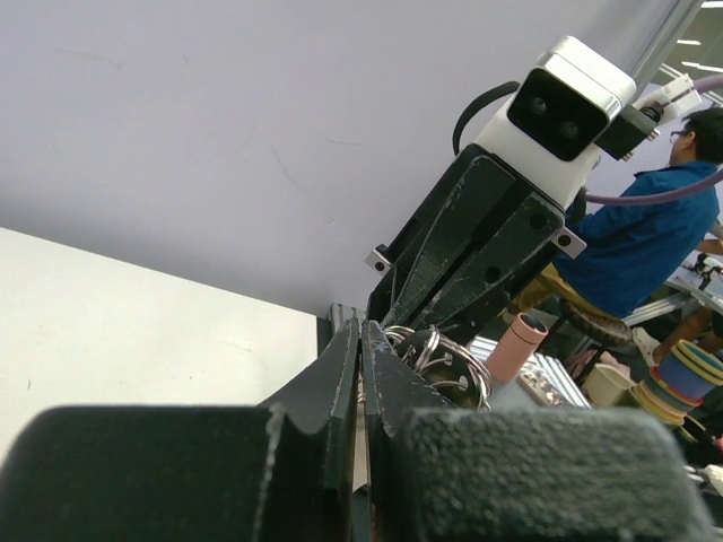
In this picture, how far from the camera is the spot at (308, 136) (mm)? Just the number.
707
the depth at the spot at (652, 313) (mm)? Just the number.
2904
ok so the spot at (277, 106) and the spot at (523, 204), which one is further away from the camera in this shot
spot at (277, 106)
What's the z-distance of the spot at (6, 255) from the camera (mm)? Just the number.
631
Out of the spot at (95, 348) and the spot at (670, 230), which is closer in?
spot at (95, 348)
